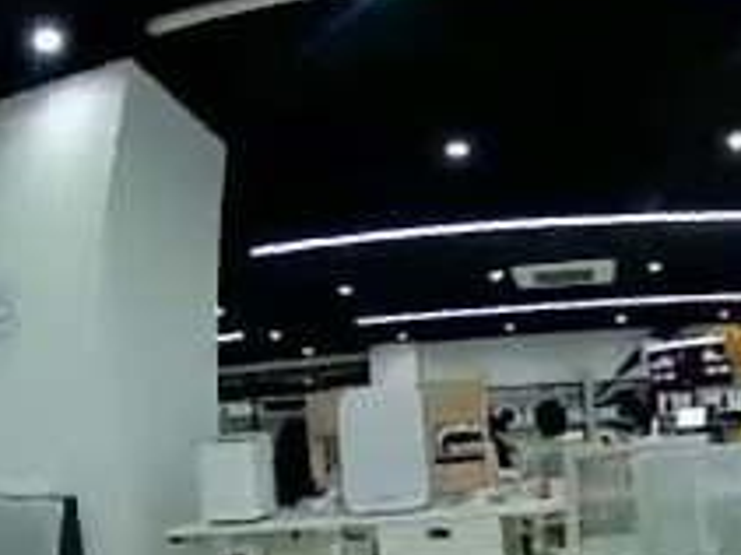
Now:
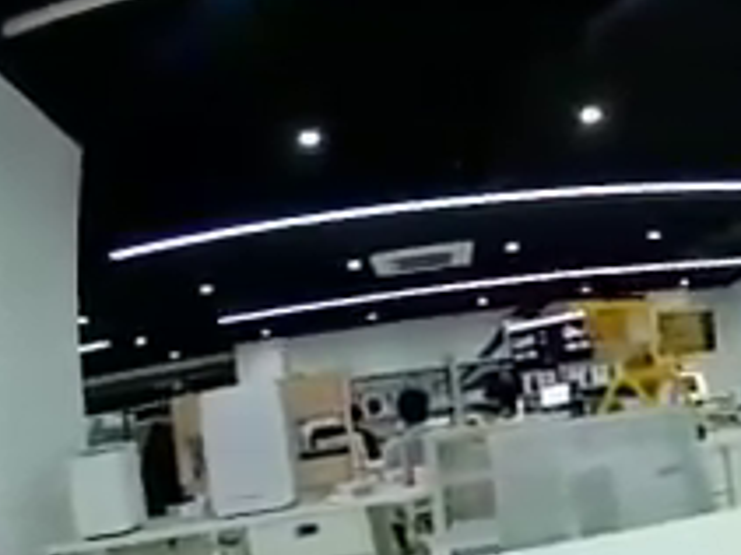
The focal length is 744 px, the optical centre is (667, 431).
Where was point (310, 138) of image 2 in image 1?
[458, 149]
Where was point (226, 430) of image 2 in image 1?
[361, 429]
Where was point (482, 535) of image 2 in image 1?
[618, 553]
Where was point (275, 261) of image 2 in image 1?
[417, 267]
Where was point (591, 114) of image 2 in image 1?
[738, 139]
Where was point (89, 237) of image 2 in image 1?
[230, 232]
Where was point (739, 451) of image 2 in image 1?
out of view
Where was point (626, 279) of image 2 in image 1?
out of view
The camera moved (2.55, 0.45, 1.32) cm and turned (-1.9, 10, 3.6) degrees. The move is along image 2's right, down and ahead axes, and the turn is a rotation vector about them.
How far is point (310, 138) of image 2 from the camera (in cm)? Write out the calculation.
Same point in image 1: (458, 149)
Lens distortion: too large to triangulate
Estimated depth: about 383.2 cm
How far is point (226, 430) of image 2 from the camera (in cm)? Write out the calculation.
Same point in image 1: (361, 429)
Lens distortion: too large to triangulate
Estimated depth: about 201.8 cm
